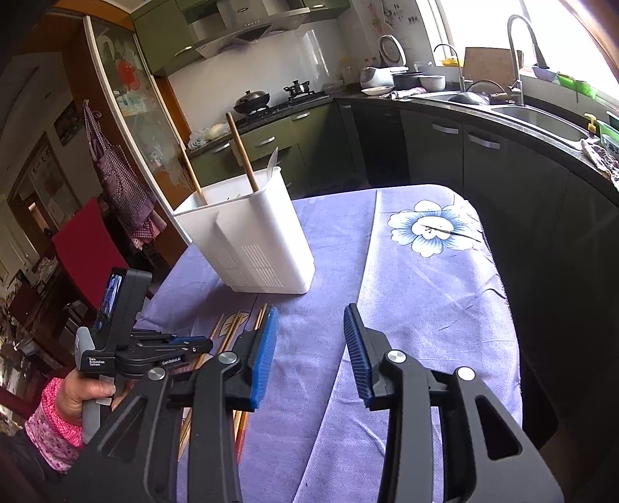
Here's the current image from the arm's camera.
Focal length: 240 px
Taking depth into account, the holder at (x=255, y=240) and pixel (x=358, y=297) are 5 inches apart.
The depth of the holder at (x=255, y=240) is 10 inches.
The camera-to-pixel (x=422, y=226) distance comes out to 13 inches.
